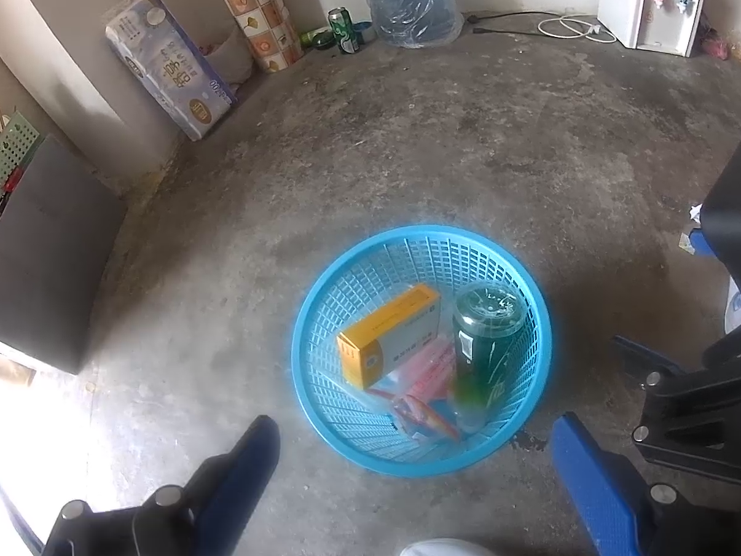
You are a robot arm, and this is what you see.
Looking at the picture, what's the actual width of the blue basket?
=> Best guess: 24.8 cm.
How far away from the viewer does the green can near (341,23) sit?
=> Maybe 85.6 cm.
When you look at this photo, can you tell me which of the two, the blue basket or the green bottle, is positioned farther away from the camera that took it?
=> The blue basket is further away.
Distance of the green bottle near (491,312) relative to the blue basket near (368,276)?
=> Around 15.3 cm, point to point.
